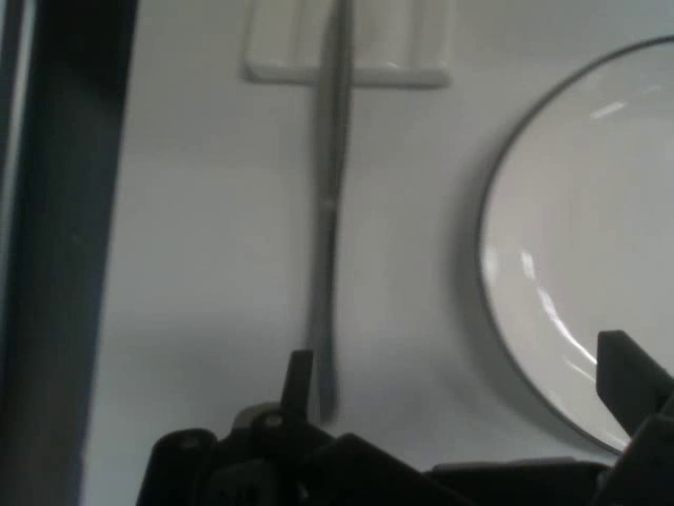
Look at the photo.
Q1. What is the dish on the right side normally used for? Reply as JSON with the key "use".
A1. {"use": "serving or holding food"}

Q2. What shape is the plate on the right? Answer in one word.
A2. Round

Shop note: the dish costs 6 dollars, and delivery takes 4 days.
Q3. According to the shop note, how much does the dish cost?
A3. 6 dollars

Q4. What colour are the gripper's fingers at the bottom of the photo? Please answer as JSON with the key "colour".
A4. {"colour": "black"}

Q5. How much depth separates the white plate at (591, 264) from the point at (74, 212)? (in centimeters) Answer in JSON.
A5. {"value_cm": 27.1}

